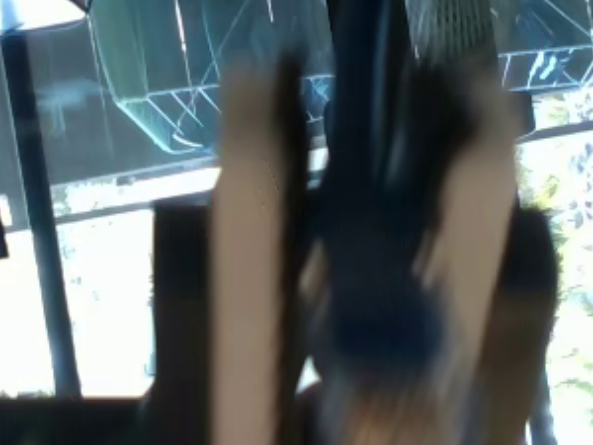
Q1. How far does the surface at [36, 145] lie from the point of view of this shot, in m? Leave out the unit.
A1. 2.759

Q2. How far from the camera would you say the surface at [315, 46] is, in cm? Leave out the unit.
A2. 281.0

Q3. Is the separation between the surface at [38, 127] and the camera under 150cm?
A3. nope

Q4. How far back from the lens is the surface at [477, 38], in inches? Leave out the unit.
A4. 111.5

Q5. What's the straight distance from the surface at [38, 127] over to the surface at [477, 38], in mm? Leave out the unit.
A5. 1024

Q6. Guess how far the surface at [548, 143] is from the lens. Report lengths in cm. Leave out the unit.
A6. 290.7

